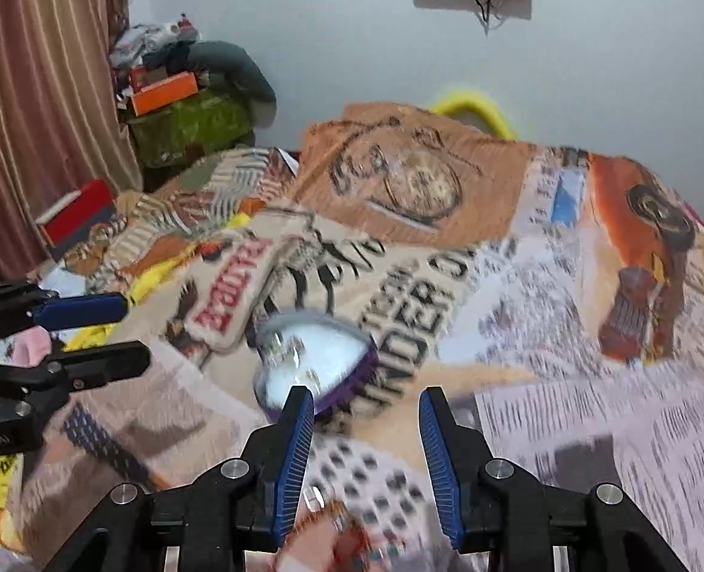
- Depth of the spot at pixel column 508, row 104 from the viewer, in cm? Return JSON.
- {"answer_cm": 115.5}
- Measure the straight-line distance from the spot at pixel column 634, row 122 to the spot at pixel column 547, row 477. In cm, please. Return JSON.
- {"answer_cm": 132.2}
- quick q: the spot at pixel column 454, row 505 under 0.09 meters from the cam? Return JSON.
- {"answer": true}
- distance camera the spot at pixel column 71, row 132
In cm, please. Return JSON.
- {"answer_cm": 127.6}
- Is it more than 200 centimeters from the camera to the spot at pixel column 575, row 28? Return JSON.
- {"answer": false}
